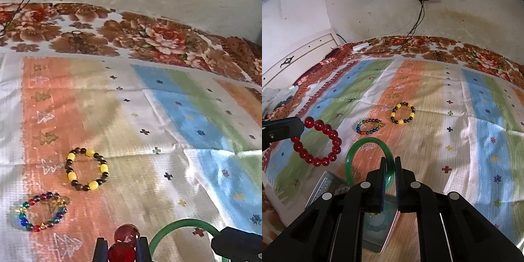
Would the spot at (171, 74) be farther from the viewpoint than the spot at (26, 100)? yes
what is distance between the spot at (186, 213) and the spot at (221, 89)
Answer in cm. approximately 60.1 centimeters
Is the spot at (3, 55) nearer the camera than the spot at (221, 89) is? yes
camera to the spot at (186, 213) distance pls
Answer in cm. approximately 36.4 centimeters
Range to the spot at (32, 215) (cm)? approximately 29.2 centimeters
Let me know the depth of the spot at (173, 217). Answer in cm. approximately 35.2 centimeters
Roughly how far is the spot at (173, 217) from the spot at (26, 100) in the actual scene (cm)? approximately 36.7 centimeters
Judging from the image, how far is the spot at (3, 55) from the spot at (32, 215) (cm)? approximately 52.3 centimeters
